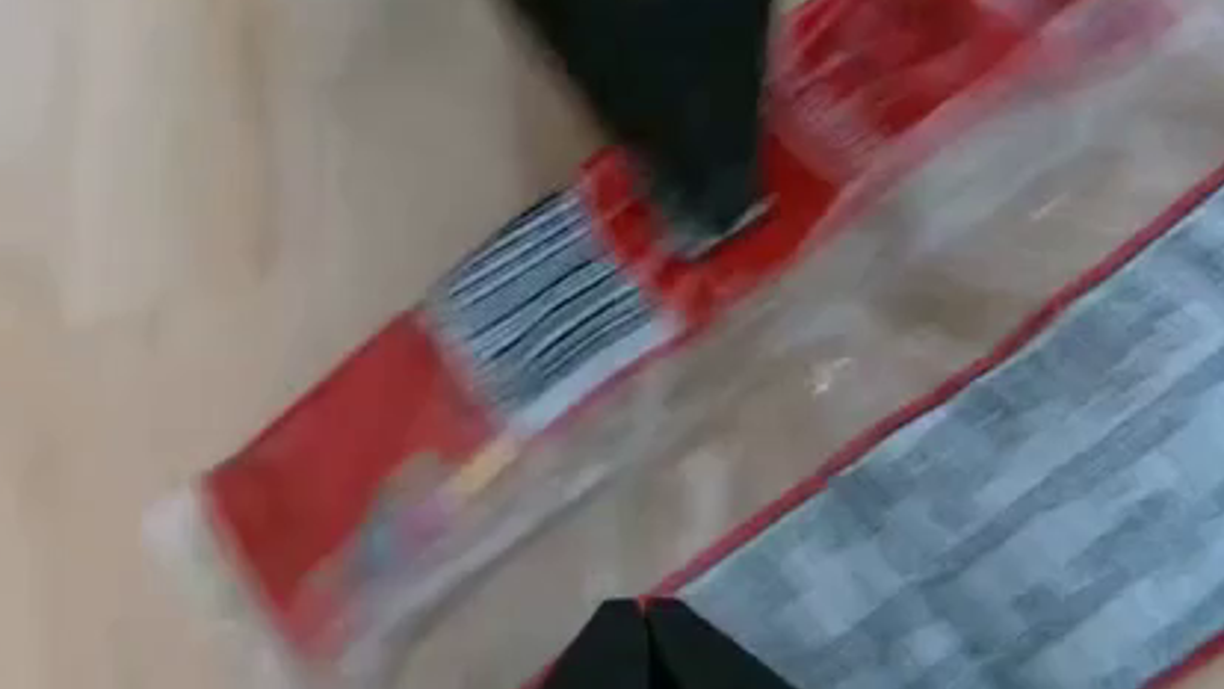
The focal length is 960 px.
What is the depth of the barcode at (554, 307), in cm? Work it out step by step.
True size ≈ 2.9 cm
Edge pixels: (471, 372), (614, 262)
Apparent size = √((614 − 471)² + (372 − 262)²) = 180 px
Distance from the camera = focal length × true size ÷ apparent size = 960 × 2.9 ÷ 180 = 15.5 cm
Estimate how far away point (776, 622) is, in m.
0.129
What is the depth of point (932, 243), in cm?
14.2
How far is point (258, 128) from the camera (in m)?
0.186
